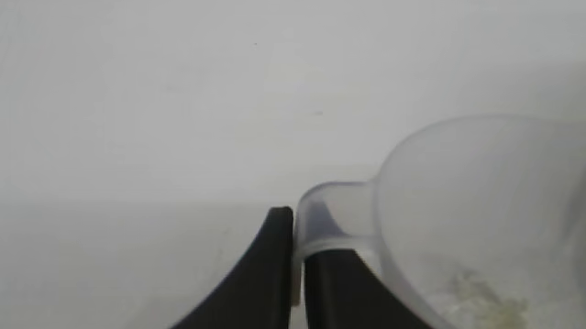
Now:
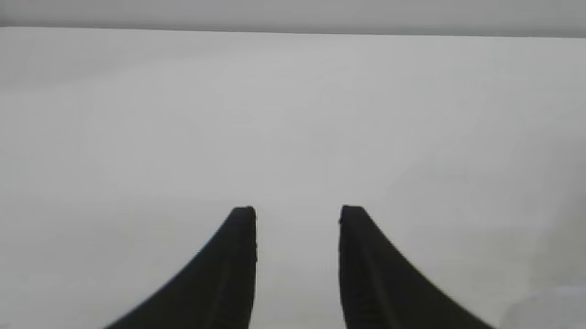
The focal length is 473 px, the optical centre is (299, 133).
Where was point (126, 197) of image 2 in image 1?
out of view
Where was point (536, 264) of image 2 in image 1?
[438, 214]
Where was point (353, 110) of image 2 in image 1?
[238, 39]
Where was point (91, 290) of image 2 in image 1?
out of view
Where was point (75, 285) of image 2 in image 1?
out of view
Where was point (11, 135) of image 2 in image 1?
out of view
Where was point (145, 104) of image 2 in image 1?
out of view
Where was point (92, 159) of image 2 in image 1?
out of view
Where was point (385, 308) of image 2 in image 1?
on the gripper
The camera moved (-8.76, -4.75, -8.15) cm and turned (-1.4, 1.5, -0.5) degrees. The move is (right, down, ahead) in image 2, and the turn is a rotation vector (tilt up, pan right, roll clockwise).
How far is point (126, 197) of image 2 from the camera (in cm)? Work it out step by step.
Same point in image 1: out of view, so can't triangulate
Estimated depth ≈ 30.1 cm
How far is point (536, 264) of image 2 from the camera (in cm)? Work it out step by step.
Same point in image 1: (438, 214)
Lens distortion: small
Corrected for the turn = (438, 214) rotated by (1.4, -1.5, 0.5) degrees = (423, 203)
Shift in x = 423 - 536 = -113 px
Pixels from centre = 423 - 299 = 124 px
Depth = (focal length · move right - pixels from centre · move ahead) / shift = (473 · (-8.76) - 124 · (-8.15)) / (-113) = (-4143.48 - (-1010.6)) / (-113) = -3132.88 / (-113) = 27.7 cm
